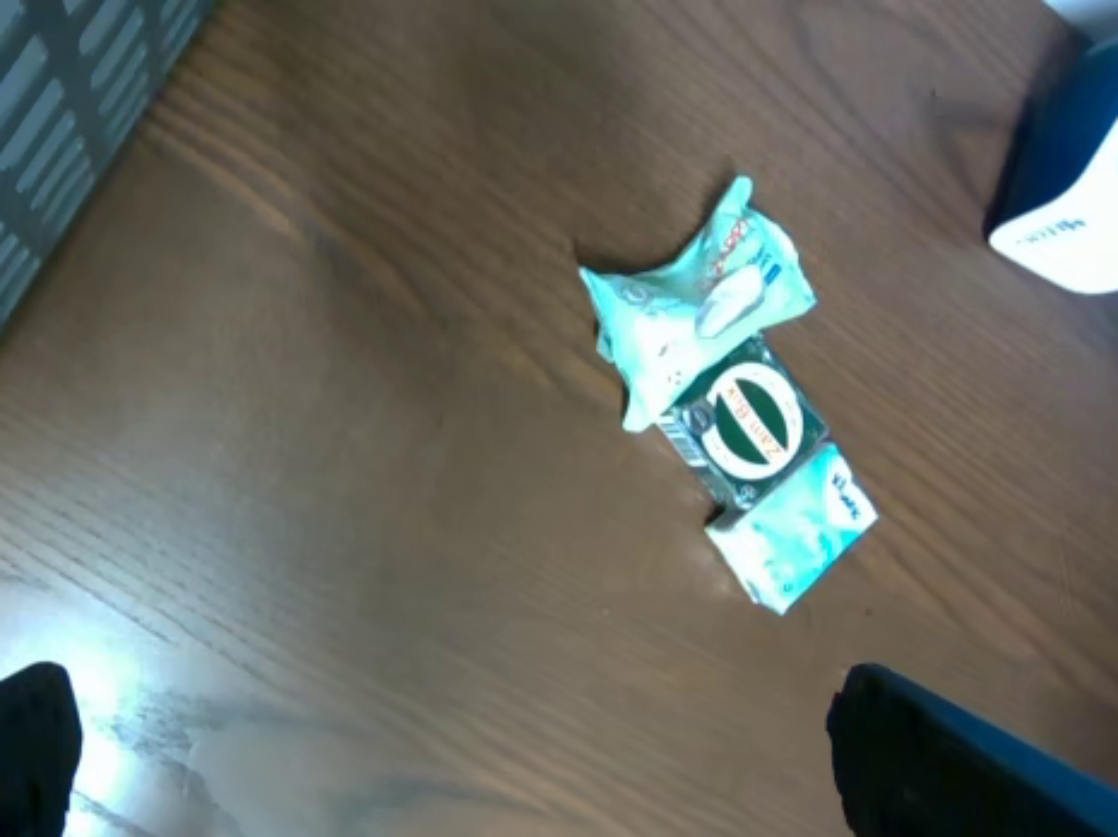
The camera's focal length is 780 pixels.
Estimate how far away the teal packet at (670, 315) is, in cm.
38.1
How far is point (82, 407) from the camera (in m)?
0.327
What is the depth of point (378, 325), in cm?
35.7
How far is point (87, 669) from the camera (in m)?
0.328
